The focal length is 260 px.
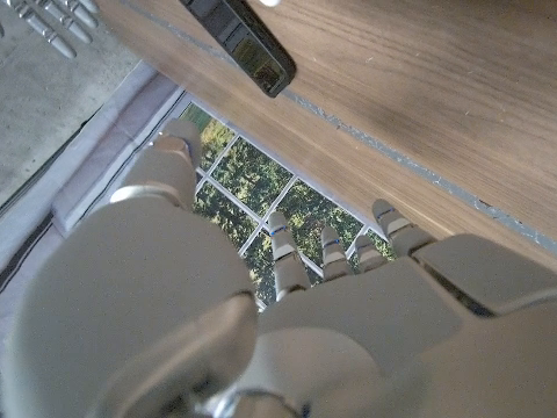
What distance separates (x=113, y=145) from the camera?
0.789 metres

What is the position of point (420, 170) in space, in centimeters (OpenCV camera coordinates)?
(15.1, -3.8, 26.0)

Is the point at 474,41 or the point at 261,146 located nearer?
the point at 474,41

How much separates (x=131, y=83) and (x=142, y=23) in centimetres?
31.3

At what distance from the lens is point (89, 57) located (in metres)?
0.832

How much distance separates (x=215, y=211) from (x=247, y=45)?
0.414 metres

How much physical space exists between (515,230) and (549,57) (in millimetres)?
168

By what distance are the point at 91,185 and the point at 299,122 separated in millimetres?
668

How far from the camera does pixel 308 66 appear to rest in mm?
266

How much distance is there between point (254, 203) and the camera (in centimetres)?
61.9

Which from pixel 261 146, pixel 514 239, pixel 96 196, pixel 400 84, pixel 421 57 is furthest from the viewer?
pixel 96 196

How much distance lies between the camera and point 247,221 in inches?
24.14

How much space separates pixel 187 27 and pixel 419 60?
0.372 metres

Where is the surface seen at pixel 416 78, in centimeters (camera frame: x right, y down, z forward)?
(10.1, -8.8, 18.1)

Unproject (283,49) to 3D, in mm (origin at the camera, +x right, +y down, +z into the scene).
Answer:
(7, -151, 272)

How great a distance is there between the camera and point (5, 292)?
75.9 centimetres

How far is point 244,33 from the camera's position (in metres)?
0.275

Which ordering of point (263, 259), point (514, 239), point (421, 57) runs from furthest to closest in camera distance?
point (263, 259) > point (514, 239) > point (421, 57)

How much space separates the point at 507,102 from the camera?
14.5cm

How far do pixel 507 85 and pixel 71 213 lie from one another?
93.2 cm

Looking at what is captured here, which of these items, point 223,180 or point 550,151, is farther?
point 223,180

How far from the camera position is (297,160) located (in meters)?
0.540

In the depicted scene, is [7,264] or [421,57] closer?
[421,57]
